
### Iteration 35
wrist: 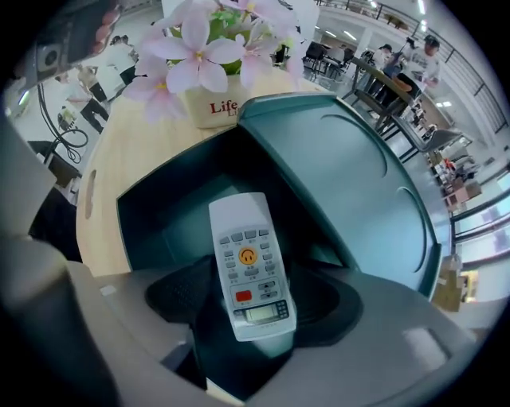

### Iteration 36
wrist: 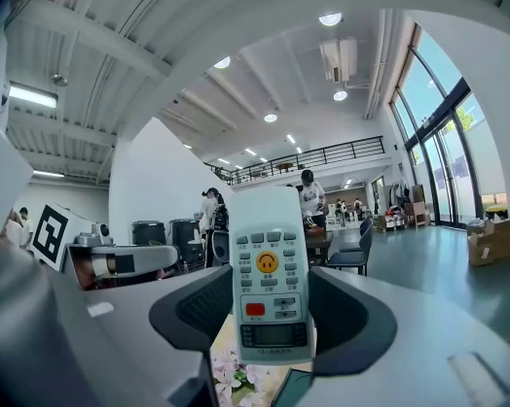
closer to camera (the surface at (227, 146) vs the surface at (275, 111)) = The surface at (275, 111).
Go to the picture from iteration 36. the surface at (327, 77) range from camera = 339 centimetres.
